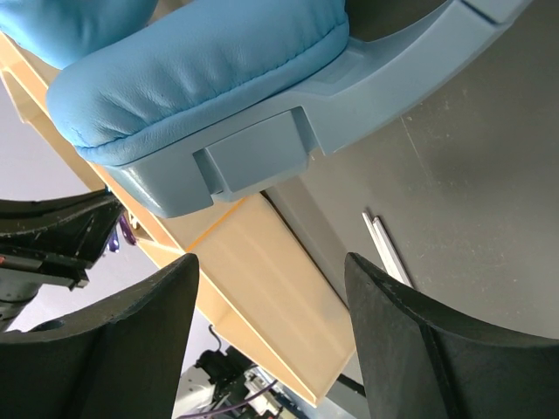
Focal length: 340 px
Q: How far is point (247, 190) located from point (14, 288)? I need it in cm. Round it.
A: around 33 cm
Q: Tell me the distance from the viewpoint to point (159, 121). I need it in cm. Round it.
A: around 7 cm
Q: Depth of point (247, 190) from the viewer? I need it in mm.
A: around 92 mm
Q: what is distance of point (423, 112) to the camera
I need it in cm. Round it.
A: around 12 cm
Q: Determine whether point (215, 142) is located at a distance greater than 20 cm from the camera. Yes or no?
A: no
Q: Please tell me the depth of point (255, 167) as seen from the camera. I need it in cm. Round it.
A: around 9 cm
